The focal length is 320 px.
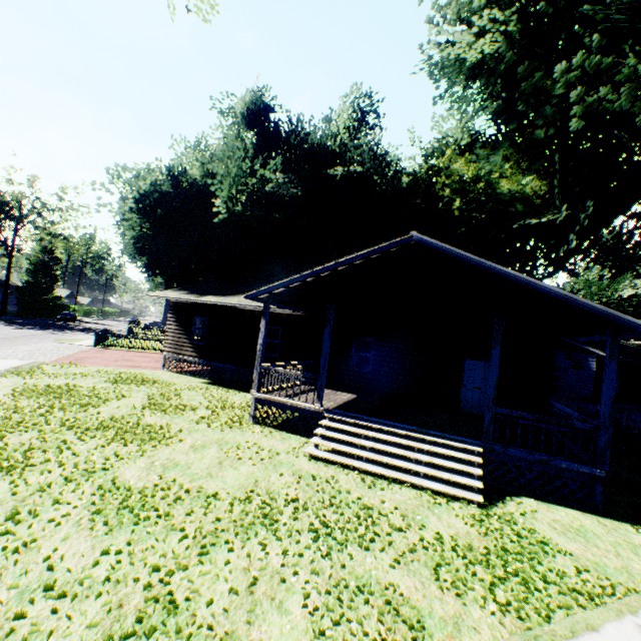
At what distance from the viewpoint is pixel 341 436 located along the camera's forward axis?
9.36 metres

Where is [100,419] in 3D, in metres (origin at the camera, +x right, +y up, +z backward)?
(-6.80, -3.05, -9.91)

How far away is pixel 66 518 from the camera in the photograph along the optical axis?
5152 mm

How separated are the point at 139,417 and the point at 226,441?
3376 mm

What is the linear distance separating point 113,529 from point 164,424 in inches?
214

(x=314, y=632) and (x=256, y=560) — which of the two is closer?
(x=314, y=632)

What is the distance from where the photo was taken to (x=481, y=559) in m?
5.38

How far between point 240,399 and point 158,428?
5147 mm

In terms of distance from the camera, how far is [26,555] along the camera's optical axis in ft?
14.1

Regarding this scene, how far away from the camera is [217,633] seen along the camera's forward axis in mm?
3561

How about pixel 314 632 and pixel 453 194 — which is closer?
pixel 314 632

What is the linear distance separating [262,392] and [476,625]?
8.99 meters

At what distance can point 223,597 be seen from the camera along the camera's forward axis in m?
4.05

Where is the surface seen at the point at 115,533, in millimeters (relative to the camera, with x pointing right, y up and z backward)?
(-3165, -3289, -4953)

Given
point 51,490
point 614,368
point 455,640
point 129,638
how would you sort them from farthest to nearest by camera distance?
point 614,368 → point 51,490 → point 455,640 → point 129,638

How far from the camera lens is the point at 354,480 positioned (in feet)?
25.8

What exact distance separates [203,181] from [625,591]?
26734 millimetres

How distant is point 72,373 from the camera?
1562cm

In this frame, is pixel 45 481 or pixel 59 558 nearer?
pixel 59 558

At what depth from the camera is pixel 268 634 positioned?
3639 millimetres

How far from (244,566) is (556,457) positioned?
7909mm

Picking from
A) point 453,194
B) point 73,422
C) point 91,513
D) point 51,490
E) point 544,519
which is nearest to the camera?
point 91,513

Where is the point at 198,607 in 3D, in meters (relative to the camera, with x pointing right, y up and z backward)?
(-1.47, -3.46, -3.87)
